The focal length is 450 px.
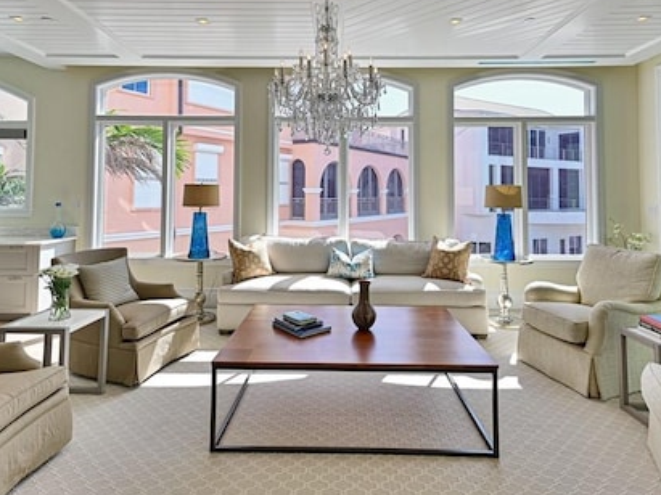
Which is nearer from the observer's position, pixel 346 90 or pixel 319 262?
pixel 346 90

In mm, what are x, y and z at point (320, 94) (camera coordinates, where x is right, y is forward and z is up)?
(-64, 3046, 1057)

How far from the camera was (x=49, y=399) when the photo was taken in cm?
230

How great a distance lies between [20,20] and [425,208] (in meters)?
4.52

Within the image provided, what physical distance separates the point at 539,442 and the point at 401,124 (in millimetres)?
4022

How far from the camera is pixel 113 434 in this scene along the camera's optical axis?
2.63m

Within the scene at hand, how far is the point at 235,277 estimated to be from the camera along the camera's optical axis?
488cm

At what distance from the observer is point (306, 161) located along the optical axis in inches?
225

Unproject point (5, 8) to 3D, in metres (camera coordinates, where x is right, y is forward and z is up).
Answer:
(-2.68, 3.64, 1.98)

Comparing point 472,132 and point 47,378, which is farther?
point 472,132

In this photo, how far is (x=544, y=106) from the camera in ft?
18.4

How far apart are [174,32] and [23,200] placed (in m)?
3.12

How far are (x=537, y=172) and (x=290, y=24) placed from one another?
3.58 metres

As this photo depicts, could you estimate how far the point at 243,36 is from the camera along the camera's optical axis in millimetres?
4228

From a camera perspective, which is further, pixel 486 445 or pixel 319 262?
pixel 319 262

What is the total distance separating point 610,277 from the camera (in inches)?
140

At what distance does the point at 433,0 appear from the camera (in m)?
3.44

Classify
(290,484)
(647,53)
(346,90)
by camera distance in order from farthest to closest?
(647,53), (346,90), (290,484)

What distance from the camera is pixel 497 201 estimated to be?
4795 millimetres

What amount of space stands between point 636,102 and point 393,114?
2.94 m

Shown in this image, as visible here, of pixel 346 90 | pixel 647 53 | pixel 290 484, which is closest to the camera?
pixel 290 484

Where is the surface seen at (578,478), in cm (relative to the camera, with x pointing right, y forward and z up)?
(118, 222, -109)

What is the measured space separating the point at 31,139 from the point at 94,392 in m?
3.94
